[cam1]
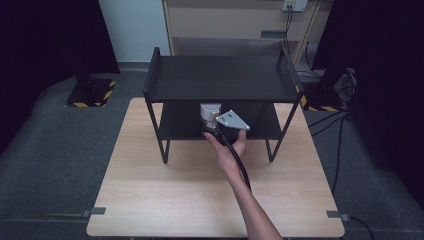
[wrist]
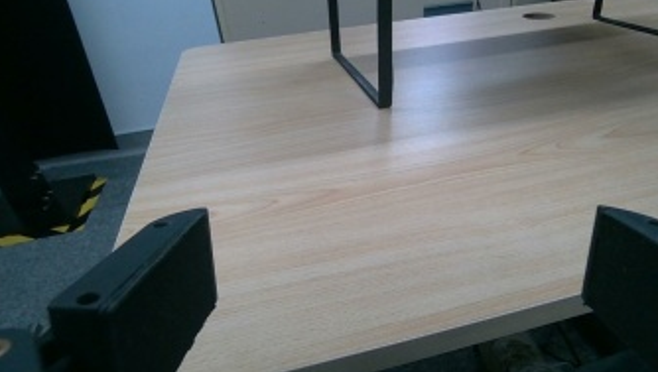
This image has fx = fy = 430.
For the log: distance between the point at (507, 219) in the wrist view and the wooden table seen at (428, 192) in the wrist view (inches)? Around 2.6 inches.
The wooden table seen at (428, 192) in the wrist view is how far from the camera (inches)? Approximately 13.4 inches.
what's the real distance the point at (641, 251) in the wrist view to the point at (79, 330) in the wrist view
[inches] It comes to 3.8 inches.
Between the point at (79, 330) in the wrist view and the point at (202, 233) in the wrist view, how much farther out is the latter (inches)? Approximately 1.1 inches.
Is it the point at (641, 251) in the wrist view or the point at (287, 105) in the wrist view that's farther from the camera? It's the point at (287, 105) in the wrist view.
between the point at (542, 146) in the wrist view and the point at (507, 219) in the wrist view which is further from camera The point at (542, 146) in the wrist view is farther.
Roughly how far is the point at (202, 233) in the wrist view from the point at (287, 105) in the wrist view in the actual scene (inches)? It comes to 17.6 inches.
